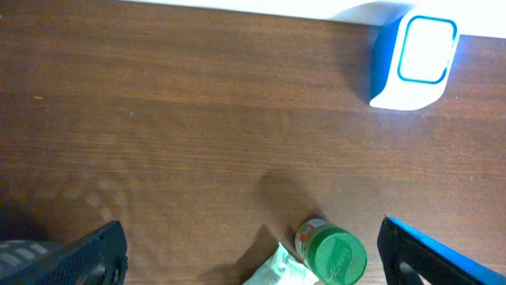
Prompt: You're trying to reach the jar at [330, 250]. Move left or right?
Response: I'm going with right.

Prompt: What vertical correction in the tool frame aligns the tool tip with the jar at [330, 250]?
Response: It's 0.18 meters down.

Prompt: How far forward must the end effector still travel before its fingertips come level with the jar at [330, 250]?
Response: About 0.15 meters, forward only.

